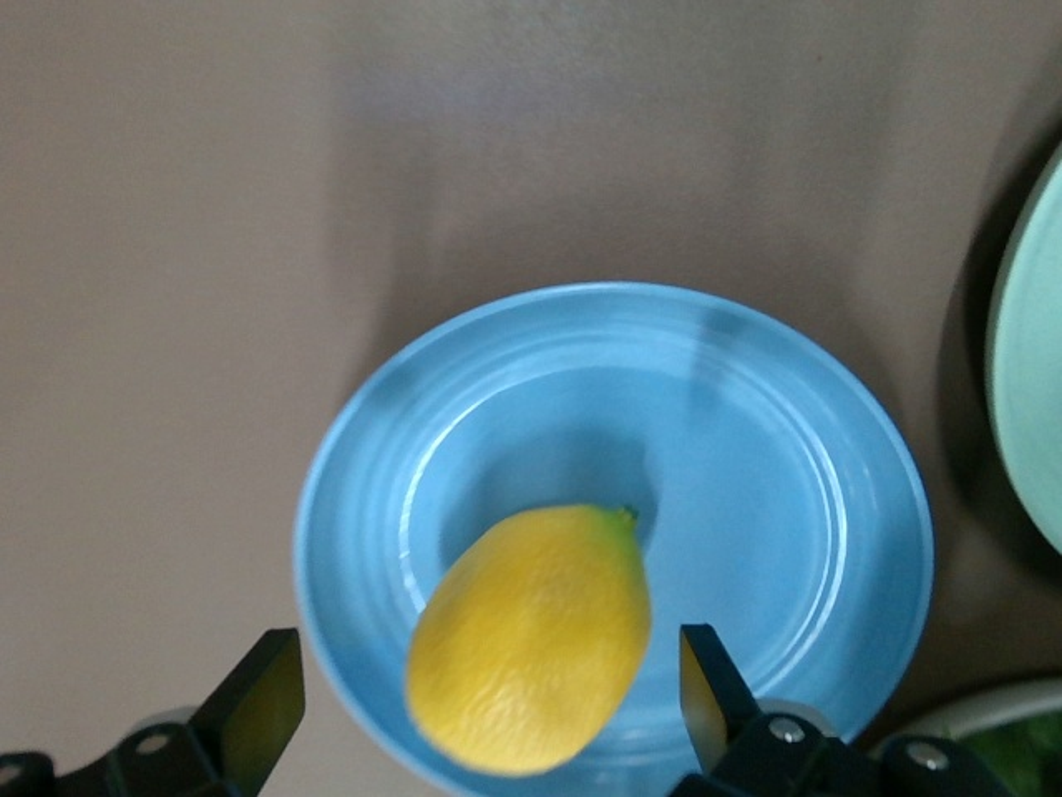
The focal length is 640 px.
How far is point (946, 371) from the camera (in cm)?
19.8
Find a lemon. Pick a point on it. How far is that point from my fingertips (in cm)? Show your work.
Where the fingertips would meet: at (492, 635), depth ~ 16.4 cm
Lemon: at (531, 641), depth ~ 15.9 cm
Forward = object depth - fingertip depth = 15.9 - 16.4 = -0.5 cm
Right of the fingertips ~ 1.0 cm
Down from the fingertips ~ 0.0 cm
Straight-line distance = sqrt(forward**2 + right**2 + down**2) = sqrt((-0.5)**2 + 1.0**2 + 0.0**2) = 1.1 cm
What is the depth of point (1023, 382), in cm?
18.1
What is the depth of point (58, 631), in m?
0.252
